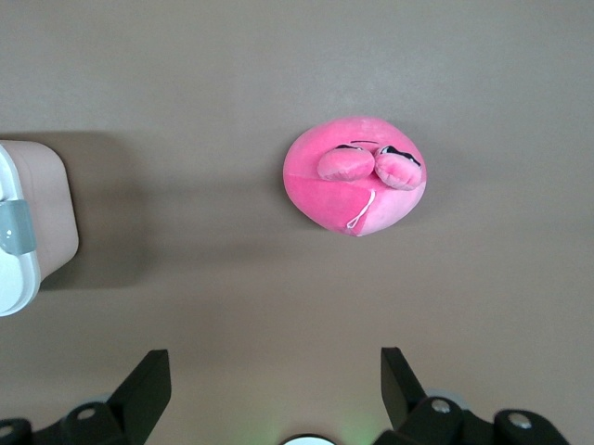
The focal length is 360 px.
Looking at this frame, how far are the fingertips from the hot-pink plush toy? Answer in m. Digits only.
0.235
